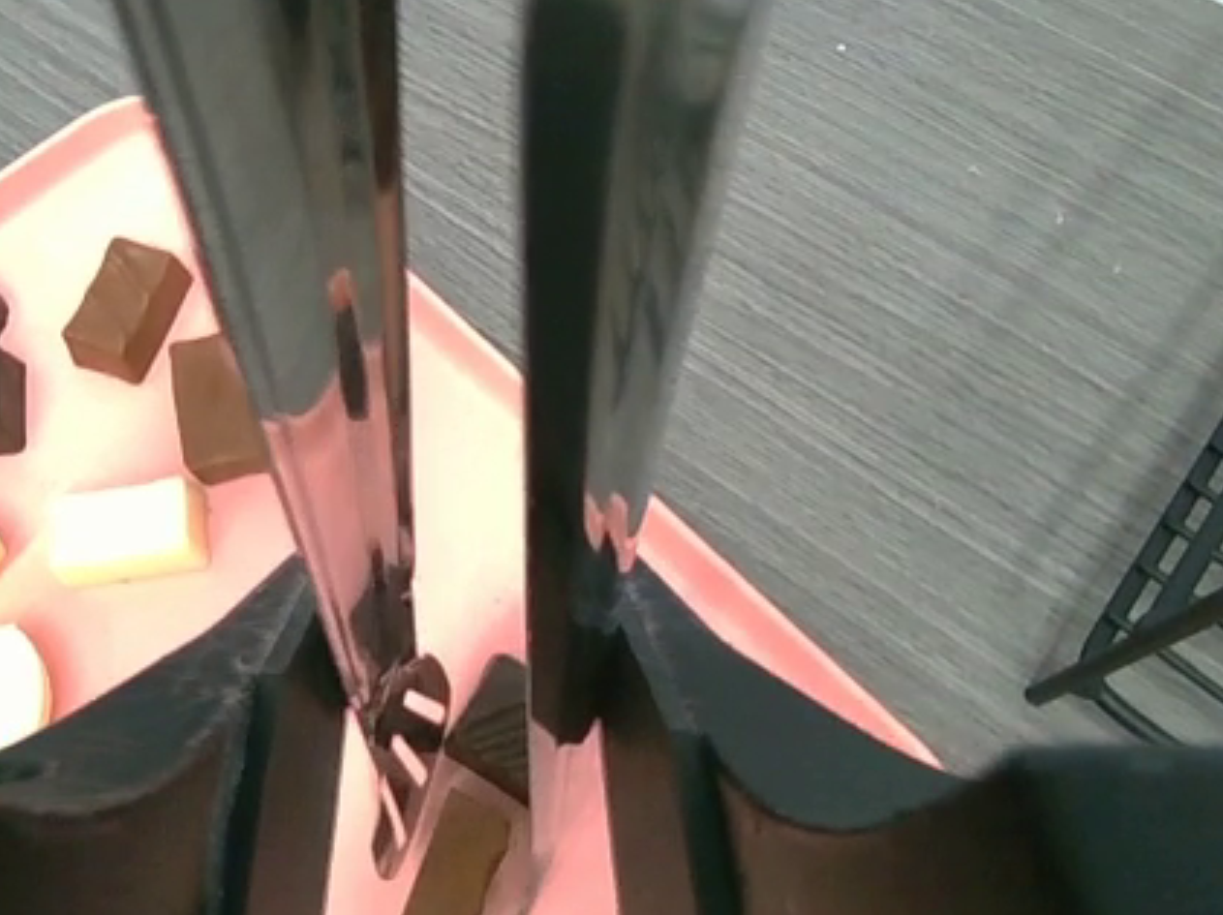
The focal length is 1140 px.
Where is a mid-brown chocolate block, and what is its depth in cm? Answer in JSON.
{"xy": [120, 326], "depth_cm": 29.2}
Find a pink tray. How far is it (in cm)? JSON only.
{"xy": [36, 225], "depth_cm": 32.0}
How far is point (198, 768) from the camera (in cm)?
7.7
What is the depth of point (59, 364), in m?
0.302
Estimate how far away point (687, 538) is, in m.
0.273
